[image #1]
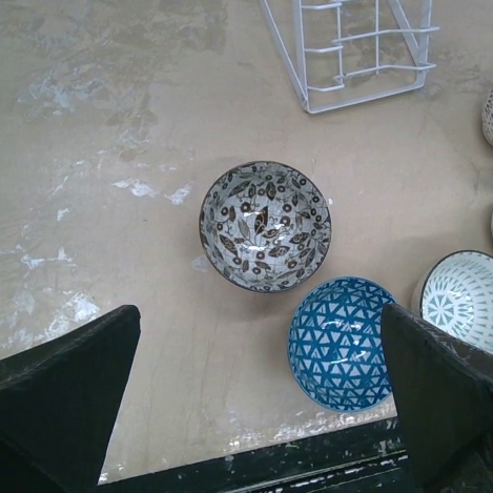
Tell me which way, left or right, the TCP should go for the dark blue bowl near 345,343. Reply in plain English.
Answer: Easy: right.
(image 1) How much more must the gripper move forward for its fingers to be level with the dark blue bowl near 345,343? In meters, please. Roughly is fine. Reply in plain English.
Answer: Something like 0.12 m.
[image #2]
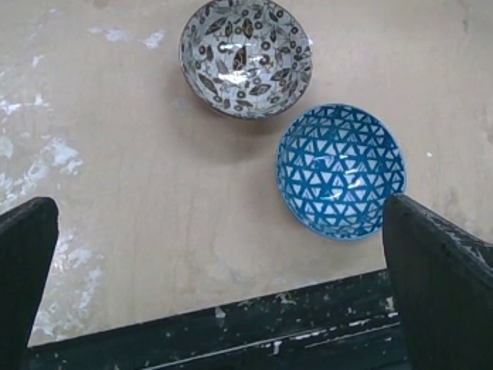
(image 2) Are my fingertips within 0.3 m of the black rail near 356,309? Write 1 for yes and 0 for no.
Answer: 0
